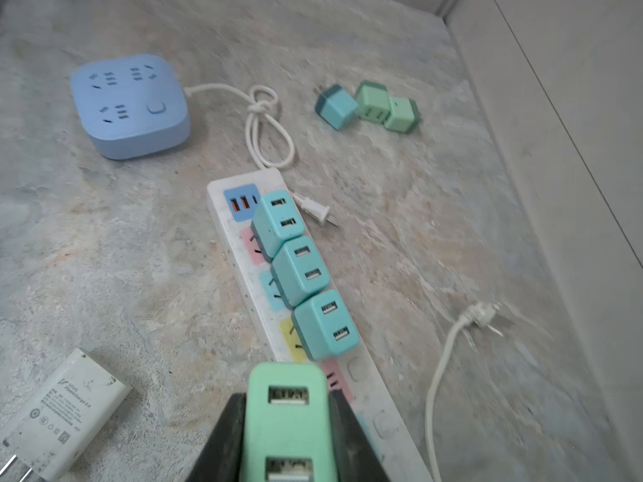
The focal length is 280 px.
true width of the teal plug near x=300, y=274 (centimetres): 4
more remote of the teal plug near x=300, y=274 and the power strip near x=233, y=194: power strip
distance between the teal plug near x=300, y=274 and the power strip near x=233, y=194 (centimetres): 11
